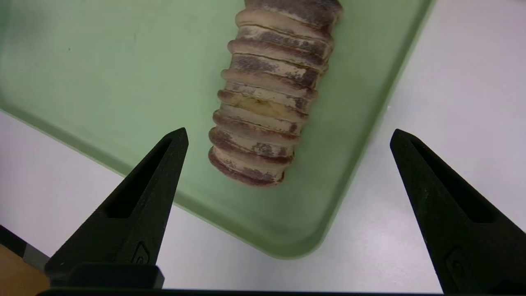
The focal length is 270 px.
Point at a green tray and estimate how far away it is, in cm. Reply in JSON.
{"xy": [112, 63], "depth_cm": 24.7}
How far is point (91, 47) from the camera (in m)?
0.252
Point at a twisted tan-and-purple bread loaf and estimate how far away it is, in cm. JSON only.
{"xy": [280, 48], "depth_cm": 16.2}
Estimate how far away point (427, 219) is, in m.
0.089
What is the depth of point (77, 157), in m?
0.271
